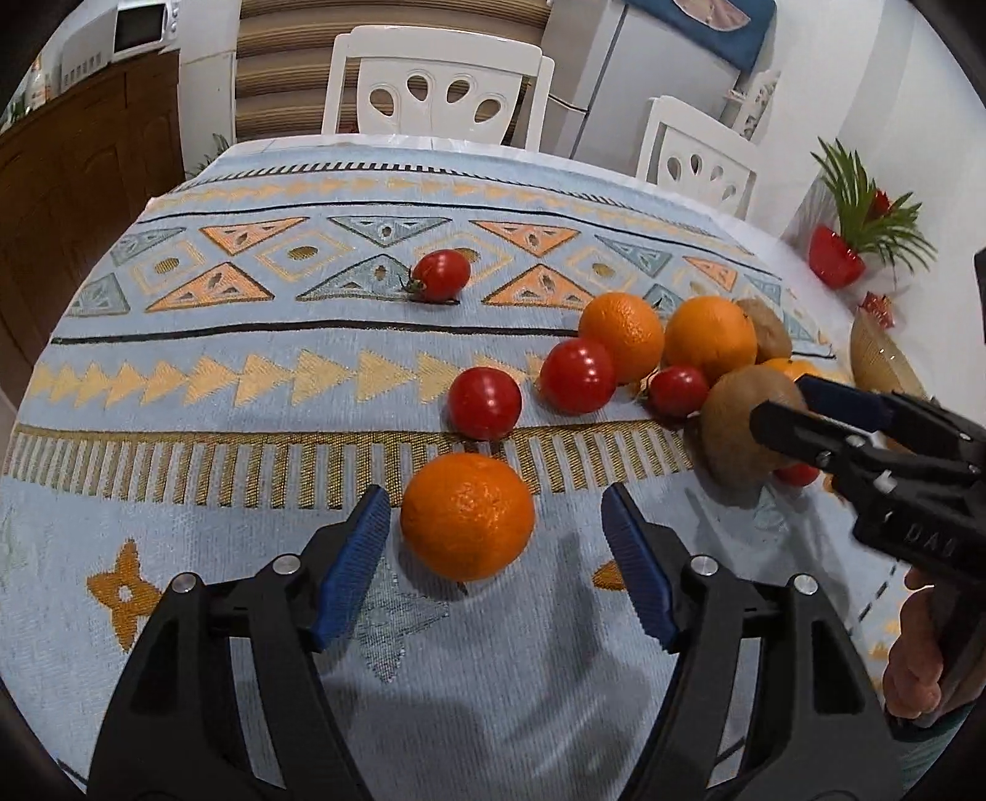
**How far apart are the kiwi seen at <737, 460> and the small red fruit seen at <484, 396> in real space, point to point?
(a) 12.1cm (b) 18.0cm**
(a)

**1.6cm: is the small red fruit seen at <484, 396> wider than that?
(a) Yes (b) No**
(a)

